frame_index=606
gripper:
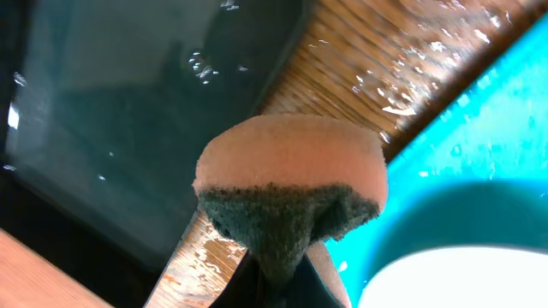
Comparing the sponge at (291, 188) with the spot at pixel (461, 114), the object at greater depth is the spot at pixel (461, 114).
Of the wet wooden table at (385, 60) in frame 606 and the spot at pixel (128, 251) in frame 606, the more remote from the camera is the spot at pixel (128, 251) in frame 606.
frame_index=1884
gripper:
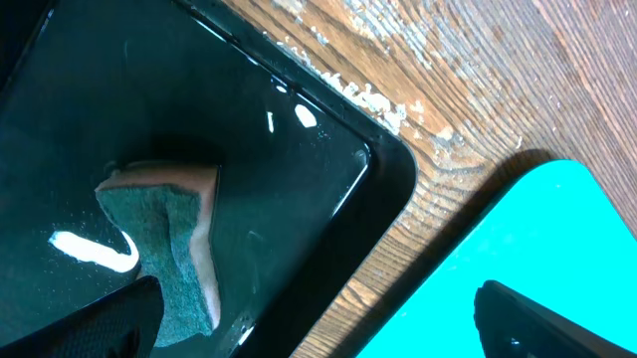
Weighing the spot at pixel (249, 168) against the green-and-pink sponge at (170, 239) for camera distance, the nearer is the green-and-pink sponge at (170, 239).
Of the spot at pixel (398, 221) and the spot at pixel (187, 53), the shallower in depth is the spot at pixel (187, 53).
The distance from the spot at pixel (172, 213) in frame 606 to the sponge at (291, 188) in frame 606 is 184 millimetres.
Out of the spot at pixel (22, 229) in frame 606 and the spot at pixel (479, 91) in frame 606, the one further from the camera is the spot at pixel (22, 229) in frame 606.
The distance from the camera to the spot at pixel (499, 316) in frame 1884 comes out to 83 millimetres.
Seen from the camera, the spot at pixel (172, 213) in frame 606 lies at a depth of 222 millimetres.
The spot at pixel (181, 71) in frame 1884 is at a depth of 156 millimetres.
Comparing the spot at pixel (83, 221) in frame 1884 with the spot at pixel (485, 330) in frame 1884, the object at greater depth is the spot at pixel (83, 221) in frame 1884.
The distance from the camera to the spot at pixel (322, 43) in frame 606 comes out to 160 millimetres.
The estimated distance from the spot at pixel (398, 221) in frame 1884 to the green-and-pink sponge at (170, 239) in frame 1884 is 145 millimetres.
